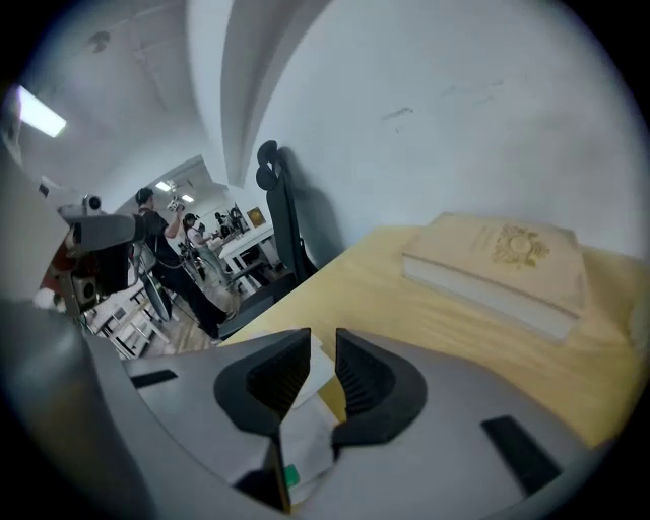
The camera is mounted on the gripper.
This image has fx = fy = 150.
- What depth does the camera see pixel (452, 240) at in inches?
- Pixel (452, 240) sits about 6.7 inches away.
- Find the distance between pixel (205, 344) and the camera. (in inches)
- Somewhere near 60.6 inches.
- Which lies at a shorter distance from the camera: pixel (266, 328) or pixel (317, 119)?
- Closer: pixel (266, 328)
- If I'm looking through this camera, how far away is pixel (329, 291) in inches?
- Around 10.8 inches.
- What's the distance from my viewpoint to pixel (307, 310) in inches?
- Roughly 10.1 inches from the viewpoint.
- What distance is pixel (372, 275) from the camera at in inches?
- Depth: 10.3 inches.
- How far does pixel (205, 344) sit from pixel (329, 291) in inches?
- Roughly 89.7 inches.
